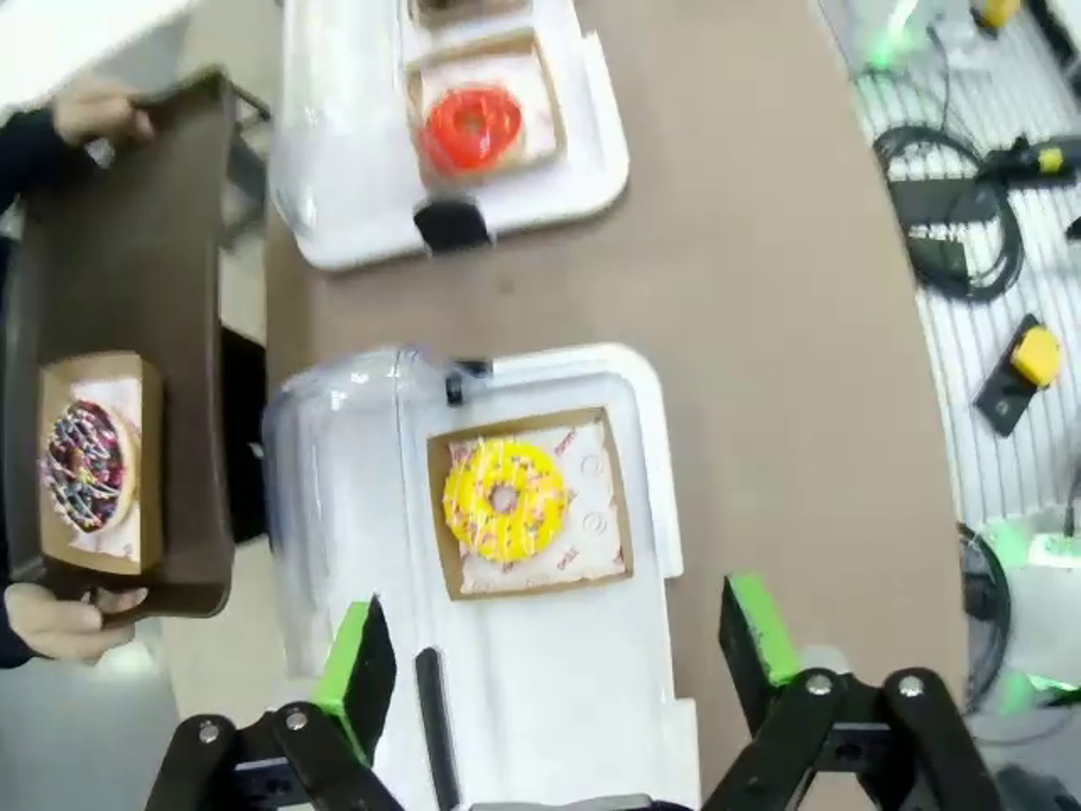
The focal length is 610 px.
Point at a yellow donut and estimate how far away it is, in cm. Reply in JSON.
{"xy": [509, 472], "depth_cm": 45.4}
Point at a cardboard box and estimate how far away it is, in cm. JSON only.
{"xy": [441, 460], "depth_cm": 47.1}
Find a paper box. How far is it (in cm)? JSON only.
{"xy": [509, 59], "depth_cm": 52.3}
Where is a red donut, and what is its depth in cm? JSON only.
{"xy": [470, 127], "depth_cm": 49.6}
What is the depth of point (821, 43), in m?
0.495
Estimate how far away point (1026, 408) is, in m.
0.539
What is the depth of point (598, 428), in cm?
46.8
